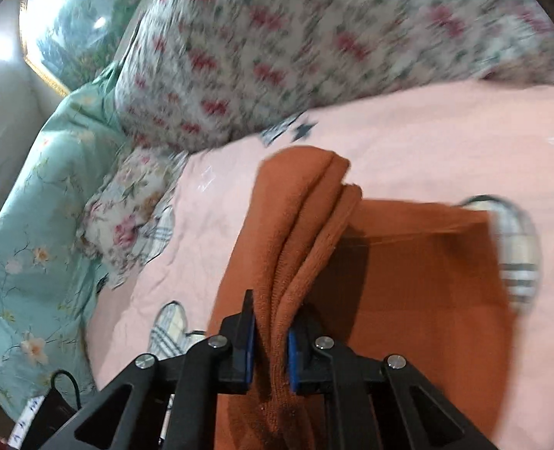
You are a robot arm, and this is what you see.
What's the depth to the point at (164, 326) (centimetres)? Roughly is fine. Number only.

35

Could you estimate how far the point at (461, 296) is from the camera (centimetres)? Roughly is fine. Number only.

12

Find the distance between the point at (69, 271) and the camera. (in centimetres) Roughly is fine. Number only.

53

Let me know the depth of the point at (210, 390). (in centimetres) Roughly is fine. Number only.

5

The point at (210, 390) and the point at (461, 296): distance (centimetres)? Roughly is fine. Number only.

16

Compute the depth of the point at (298, 367) in camera coordinates. (in centimetres) Roughly is fine. Number only.

6

